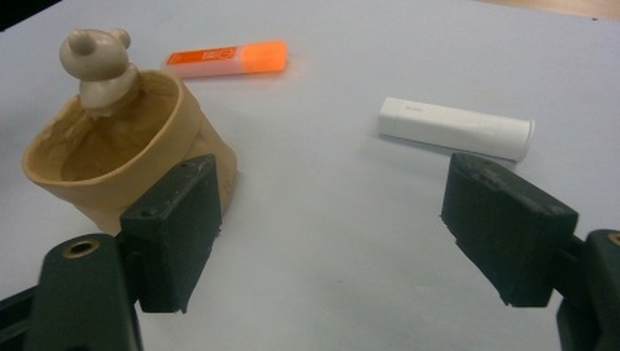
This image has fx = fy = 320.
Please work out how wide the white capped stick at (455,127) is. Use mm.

roughly 26 mm

